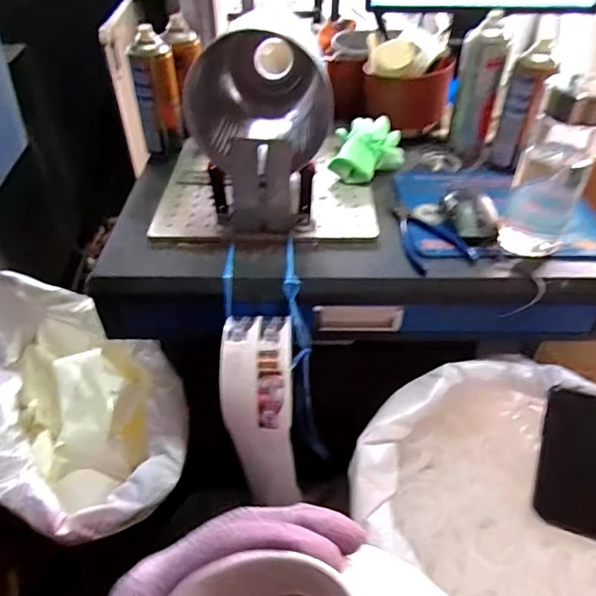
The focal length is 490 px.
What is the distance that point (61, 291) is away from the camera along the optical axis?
81.8 centimetres

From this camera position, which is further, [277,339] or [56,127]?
[56,127]

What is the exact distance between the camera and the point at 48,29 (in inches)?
56.43

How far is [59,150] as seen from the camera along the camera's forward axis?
1452 millimetres

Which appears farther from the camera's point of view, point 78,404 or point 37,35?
point 37,35

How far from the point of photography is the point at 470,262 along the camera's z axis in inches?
23.46

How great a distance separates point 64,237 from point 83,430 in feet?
3.204

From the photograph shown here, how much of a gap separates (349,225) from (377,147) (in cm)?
15.9

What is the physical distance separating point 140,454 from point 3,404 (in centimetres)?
20.8

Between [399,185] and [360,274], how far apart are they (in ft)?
0.680

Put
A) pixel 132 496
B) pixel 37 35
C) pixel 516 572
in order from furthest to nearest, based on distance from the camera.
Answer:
pixel 37 35
pixel 132 496
pixel 516 572

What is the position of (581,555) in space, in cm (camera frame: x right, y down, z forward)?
(30.8, 27.9, 52.9)

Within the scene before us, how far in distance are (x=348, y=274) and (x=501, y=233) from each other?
0.207 metres

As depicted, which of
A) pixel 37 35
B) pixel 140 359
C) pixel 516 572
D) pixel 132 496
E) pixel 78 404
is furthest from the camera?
pixel 37 35

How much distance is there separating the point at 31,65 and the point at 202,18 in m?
0.751

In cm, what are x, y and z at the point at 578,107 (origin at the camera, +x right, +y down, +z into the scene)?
(28.5, -19.3, 49.5)

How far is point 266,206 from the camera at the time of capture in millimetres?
604

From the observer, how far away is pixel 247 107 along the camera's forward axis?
74.1 centimetres

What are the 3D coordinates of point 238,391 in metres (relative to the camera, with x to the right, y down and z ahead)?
(-0.062, 0.097, 0.508)

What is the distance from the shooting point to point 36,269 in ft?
4.606

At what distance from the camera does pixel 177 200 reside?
0.674 m

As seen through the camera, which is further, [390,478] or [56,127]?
[56,127]

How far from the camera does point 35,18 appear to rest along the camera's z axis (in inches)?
54.94
